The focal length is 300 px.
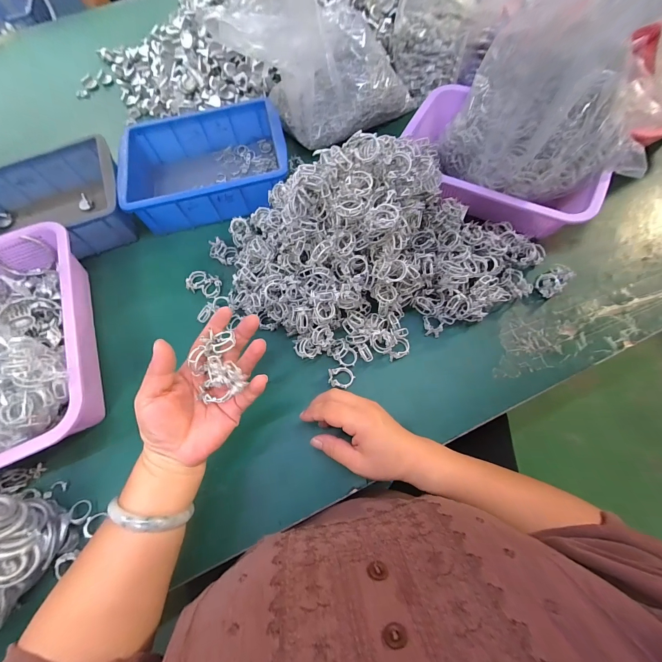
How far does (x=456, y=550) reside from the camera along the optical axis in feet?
0.704

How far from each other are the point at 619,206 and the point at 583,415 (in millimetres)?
1019

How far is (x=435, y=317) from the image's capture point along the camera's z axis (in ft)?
1.276

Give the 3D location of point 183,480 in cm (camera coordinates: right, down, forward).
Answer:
(-13.1, 13.3, 27.1)

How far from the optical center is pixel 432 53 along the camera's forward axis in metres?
0.503

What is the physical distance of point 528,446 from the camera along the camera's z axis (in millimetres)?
1410

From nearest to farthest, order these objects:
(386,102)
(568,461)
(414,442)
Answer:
1. (414,442)
2. (386,102)
3. (568,461)

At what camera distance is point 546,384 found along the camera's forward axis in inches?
14.30

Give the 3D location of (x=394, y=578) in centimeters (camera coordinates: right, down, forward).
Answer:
(4.3, 16.6, 20.4)

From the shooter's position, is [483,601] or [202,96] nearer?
[483,601]

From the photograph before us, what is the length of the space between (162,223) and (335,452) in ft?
1.349

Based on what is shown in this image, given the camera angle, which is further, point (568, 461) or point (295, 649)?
point (568, 461)

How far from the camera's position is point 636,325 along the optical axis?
37.9 centimetres

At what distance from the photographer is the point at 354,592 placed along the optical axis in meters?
0.197

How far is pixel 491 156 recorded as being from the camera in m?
0.381

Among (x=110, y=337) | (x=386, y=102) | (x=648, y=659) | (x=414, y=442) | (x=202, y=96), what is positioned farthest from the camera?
(x=202, y=96)

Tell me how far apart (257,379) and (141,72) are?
72.9 cm

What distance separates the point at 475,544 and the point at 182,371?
0.281 metres

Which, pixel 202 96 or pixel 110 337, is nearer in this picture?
pixel 110 337

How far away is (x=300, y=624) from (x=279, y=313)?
0.292m

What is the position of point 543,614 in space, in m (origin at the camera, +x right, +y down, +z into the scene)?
(0.122, 0.164, 0.176)

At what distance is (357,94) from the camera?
1.532ft

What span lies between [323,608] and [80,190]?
0.677 meters
